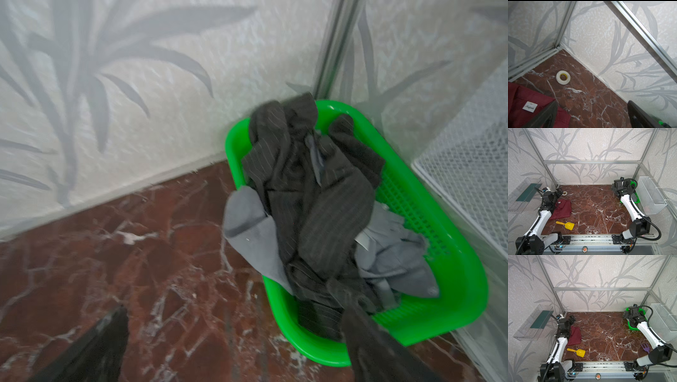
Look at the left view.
I'm aiming for the light grey shirt near (246, 224): left or right from here? Answer: right
What's the distance from the claw tips to the green basket near (463, 297) (inches)? Digits only. Answer: 12.6
The light grey shirt near (246, 224): how far in front of the fingers, along the direction the hand points (inches)? Digits only. Answer: 6.8
